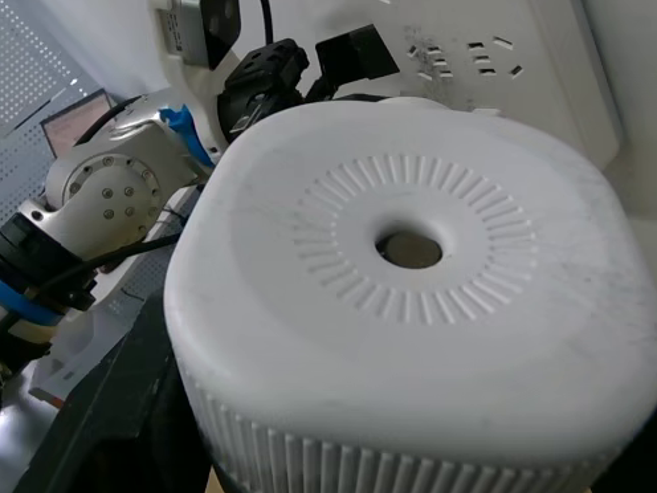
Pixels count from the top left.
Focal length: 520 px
Operator: Say which is nearer to the lens: the point at (88, 305) or the point at (329, 358).
Robot: the point at (329, 358)
Operator: the point at (632, 284) vs the point at (587, 45), which is further away
Robot: the point at (587, 45)
Operator: How far is the point at (88, 305) from the point at (651, 97)?
Robot: 29.5 centimetres
Operator: Guess how far the point at (489, 196) is from the lens.
Robot: 7.1 centimetres
Operator: Depth of the point at (202, 228) from the viewer?
Robot: 6.5 centimetres
Operator: What's the camera depth reading for the point at (651, 97)?
Robot: 19.1 centimetres
Operator: How far do you reckon the point at (632, 284) is from the point at (489, 196)?
Robot: 2.1 centimetres
